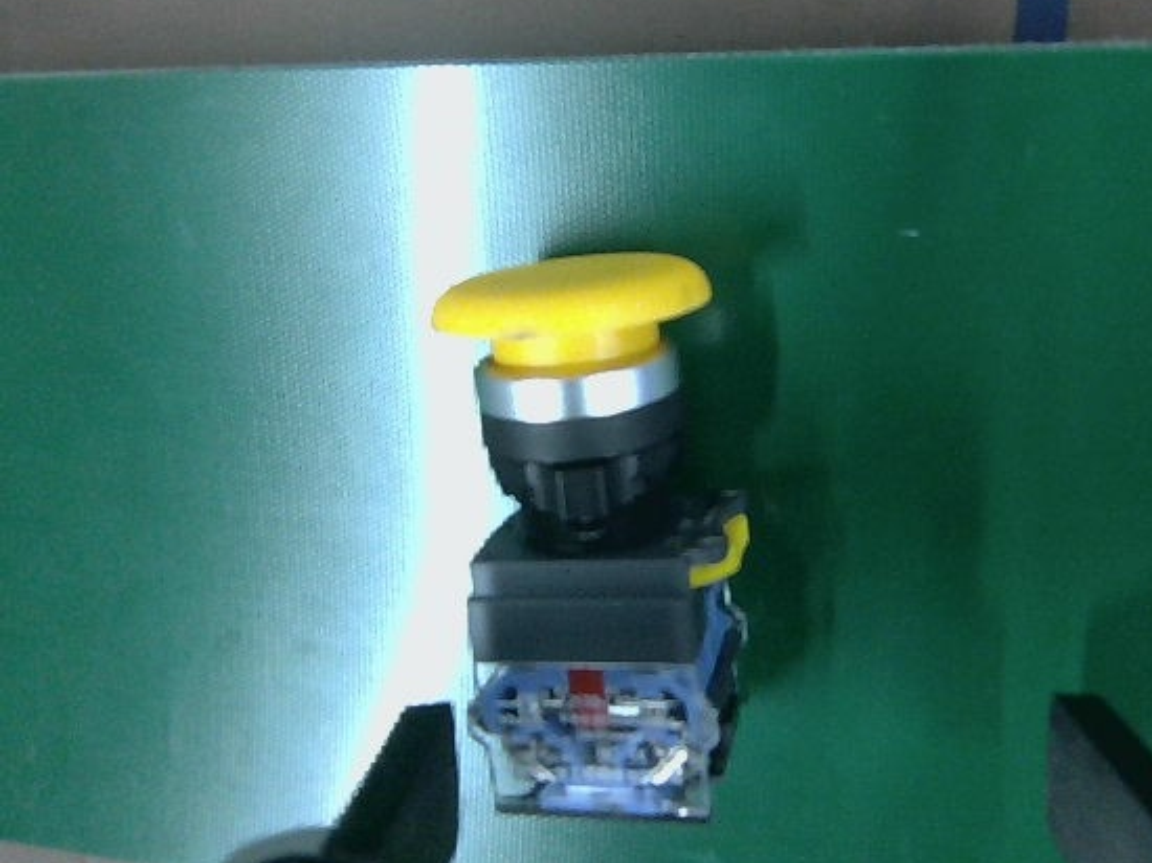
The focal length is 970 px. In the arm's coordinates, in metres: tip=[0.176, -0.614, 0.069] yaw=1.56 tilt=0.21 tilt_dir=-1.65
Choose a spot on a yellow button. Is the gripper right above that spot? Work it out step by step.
Yellow button: at (579, 313)
Going straight down, the gripper lands at: (746, 721)
Error right in the picture ≈ -0.018 m
Error up in the picture ≈ 0.068 m
Picture right, in the arm's axes = (cos(yaw), sin(yaw)) = (cos(1.56), sin(1.56)) = (0.011, 1.000)
Picture up, in the arm's axes = (-sin(yaw), cos(yaw)) = (-1.000, 0.011)
Move = error right × picture right + error up × picture up = -0.018 × (0.011, 1.000) + 0.068 × (-1.000, 0.011) = (-0.068, -0.017) m
New position = tip + move = (0.176, -0.614) + (-0.068, -0.017) = (0.108, -0.631) m
Length of the move = √((-0.068)² + (-0.017)²) = 0.070 m
Lined up (within 0.02 m)? 0.070 ≥ 0.02, so no
